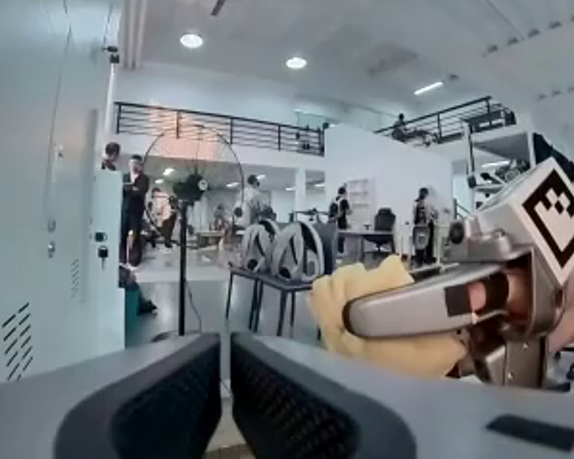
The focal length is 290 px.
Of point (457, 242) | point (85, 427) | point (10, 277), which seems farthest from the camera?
point (457, 242)

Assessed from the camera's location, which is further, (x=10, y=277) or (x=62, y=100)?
(x=62, y=100)

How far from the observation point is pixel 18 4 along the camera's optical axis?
0.359 feet

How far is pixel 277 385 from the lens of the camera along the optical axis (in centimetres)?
8.5

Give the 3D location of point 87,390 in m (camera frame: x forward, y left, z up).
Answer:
(0.060, 0.049, -0.044)

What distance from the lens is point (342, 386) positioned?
7.6 cm

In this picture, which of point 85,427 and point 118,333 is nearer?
point 85,427

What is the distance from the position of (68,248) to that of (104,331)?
1.929 ft

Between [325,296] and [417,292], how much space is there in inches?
2.52

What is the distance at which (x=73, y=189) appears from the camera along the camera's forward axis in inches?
15.29

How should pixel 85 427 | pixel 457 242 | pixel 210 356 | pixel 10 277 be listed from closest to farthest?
pixel 85 427, pixel 210 356, pixel 10 277, pixel 457 242

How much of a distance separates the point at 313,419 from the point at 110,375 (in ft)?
0.187

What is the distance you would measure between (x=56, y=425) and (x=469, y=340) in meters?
0.245

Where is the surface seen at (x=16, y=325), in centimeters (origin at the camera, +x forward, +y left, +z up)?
(17.5, 22.0, -9.0)

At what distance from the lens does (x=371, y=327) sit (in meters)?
0.182

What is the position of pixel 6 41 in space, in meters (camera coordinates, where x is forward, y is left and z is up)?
(0.110, 0.180, 0.123)

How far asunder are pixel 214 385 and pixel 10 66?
23.7 centimetres

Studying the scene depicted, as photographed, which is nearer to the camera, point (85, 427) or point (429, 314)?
point (85, 427)

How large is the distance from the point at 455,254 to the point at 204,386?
0.735ft

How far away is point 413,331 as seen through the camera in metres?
0.178

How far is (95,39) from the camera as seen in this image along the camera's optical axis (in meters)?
0.399

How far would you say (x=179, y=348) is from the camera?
0.092m

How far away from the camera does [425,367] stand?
0.189m
